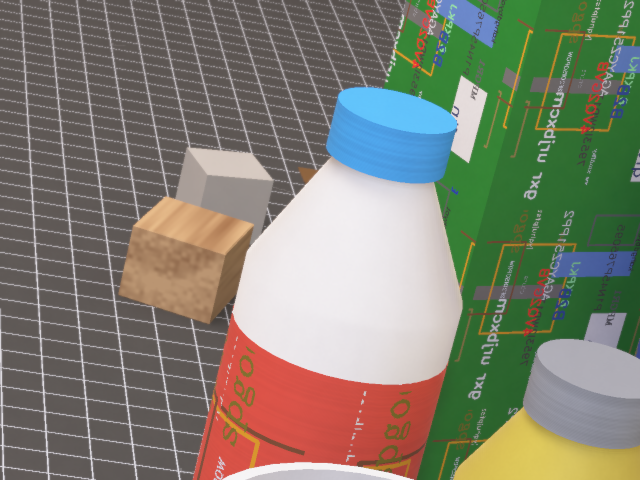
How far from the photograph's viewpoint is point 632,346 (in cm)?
76.8

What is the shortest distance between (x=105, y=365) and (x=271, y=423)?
0.191 metres

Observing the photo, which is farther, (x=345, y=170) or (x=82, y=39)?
(x=82, y=39)

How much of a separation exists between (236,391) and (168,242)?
224 millimetres

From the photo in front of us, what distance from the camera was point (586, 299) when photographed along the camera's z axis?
29.49 inches

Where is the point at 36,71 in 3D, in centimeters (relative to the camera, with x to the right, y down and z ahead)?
(-11.9, -7.1, 105.2)

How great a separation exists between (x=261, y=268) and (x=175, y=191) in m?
0.345

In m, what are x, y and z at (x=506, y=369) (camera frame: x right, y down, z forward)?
(0.055, 0.038, 0.745)

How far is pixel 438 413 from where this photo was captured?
73.8 cm

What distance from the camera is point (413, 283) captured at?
610 mm

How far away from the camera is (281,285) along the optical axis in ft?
2.004

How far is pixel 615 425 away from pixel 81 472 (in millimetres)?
212

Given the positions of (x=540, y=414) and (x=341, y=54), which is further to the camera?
(x=341, y=54)

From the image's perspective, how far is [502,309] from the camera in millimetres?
733

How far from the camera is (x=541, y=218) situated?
2.381 ft

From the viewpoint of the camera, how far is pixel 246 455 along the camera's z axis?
0.625 metres

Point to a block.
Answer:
[226, 185]

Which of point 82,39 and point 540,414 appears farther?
point 82,39
